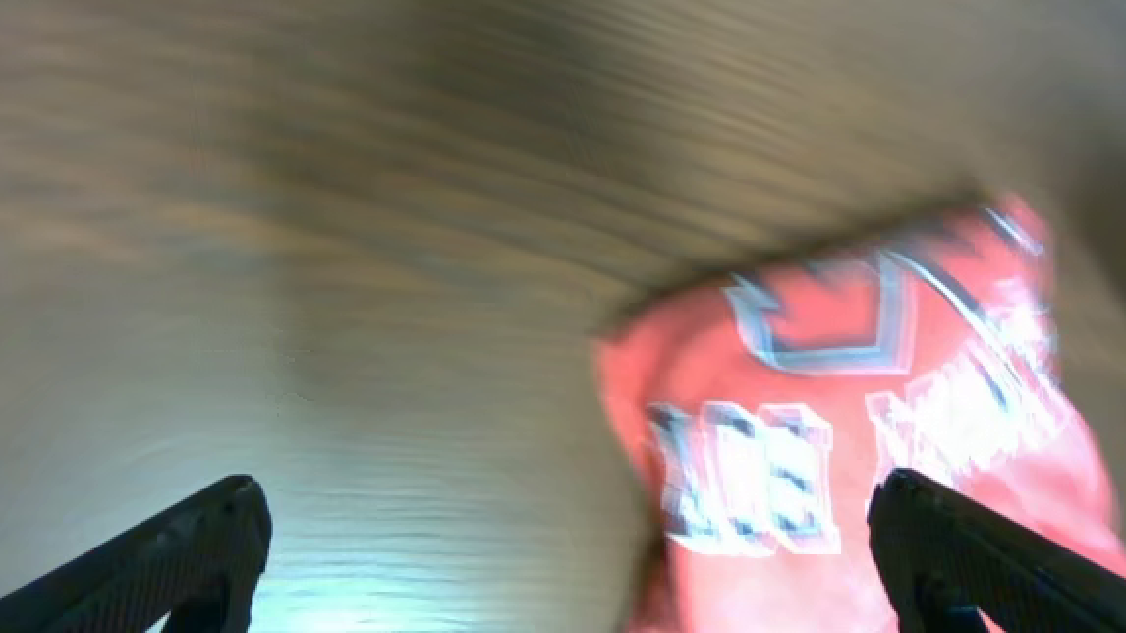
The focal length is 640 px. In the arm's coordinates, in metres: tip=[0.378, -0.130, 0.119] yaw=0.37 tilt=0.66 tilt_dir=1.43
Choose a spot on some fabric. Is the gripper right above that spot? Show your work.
Fabric: pixel (844, 366)
Where the gripper would land: (429, 415)
Error right in the image ~ 0.149 m
Error up in the image ~ 0.018 m
Image right, in the arm's axes = (cos(yaw), sin(yaw)) = (cos(0.37), sin(0.37)) = (0.932, 0.362)
Image up, in the arm's axes = (-sin(yaw), cos(yaw)) = (-0.362, 0.932)
Move = error right * image right + error up * image up = 0.149 * (0.932, 0.362) + 0.018 * (-0.362, 0.932) = (0.132, 0.071) m
Goal = tip + move = (0.378, -0.130) + (0.132, 0.071) = (0.510, -0.059) m
Length of the move = sqrt(0.132**2 + 0.071**2) = 0.150 m
Lined up (within 0.02 m)? 0.150 >= 0.02, so no
